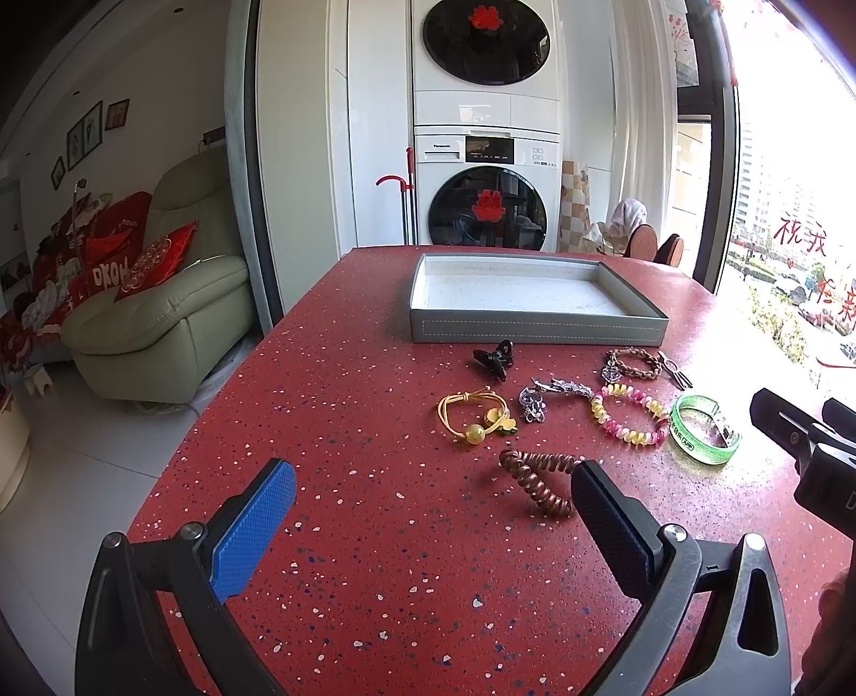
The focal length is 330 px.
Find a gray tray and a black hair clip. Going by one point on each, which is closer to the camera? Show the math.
Gray tray: at (465, 298), depth: about 41.4 cm
Black hair clip: at (501, 358), depth: about 28.1 cm
Compare the depths: 28.1 < 41.4
Closer to the camera: black hair clip
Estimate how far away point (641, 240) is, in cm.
85.0
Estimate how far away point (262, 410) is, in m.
0.254
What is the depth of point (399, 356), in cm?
31.6
